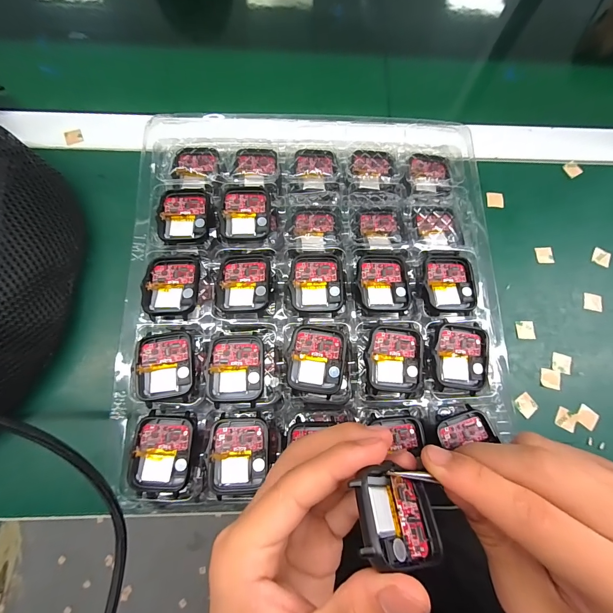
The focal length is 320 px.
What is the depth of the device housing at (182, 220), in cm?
24.1
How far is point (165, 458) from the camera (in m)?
0.197
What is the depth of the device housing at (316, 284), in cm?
22.8
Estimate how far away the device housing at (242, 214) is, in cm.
24.0
